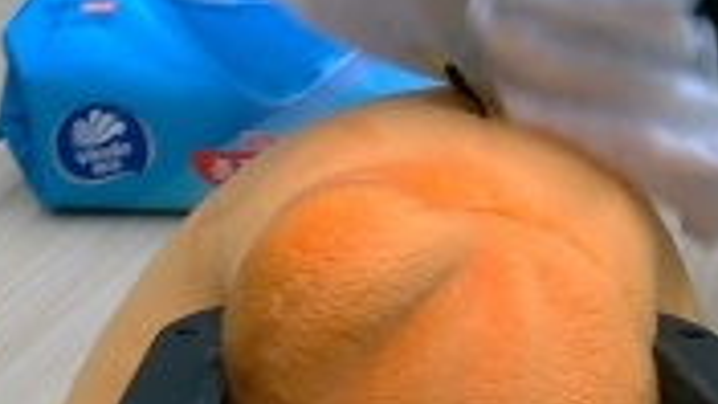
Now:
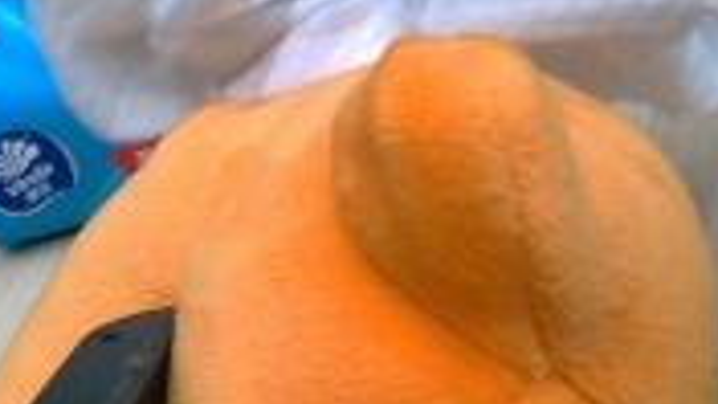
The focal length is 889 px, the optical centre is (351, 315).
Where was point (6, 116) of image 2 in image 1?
[105, 88]
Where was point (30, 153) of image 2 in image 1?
[115, 128]
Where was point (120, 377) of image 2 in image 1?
on the gripper
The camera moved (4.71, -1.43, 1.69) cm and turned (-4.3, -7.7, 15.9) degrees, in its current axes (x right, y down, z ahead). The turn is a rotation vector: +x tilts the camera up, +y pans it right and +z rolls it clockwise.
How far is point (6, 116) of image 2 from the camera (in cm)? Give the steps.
Same point in image 1: (105, 88)
Lens distortion: small
Corrected for the turn = (105, 88) rotated by (4.3, 7.7, -15.9) degrees = (164, 84)
Parallax in x = 164 - 6 = 158 px
Pixels from centre = 164 - 351 = -187 px
Depth = (focal length * move right - pixels from centre * move ahead) / parallax = (889 * 4.71 - (-187) * 1.69) / 158 = (4187.19 - (-316.03)) / 158 = 4503.22 / 158 = 28.5 cm
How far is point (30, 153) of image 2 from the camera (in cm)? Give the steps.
Same point in image 1: (115, 128)
Lens distortion: small
Corrected for the turn = (115, 128) rotated by (4.3, 7.7, -15.9) degrees = (185, 120)
Parallax in x = 185 - 30 = 155 px
Pixels from centre = 185 - 351 = -166 px
Depth = (focal length * move right - pixels from centre * move ahead) / parallax = (889 * 4.71 - (-166) * 1.69) / 155 = (4187.19 - (-280.54)) / 155 = 4467.73 / 155 = 28.8 cm
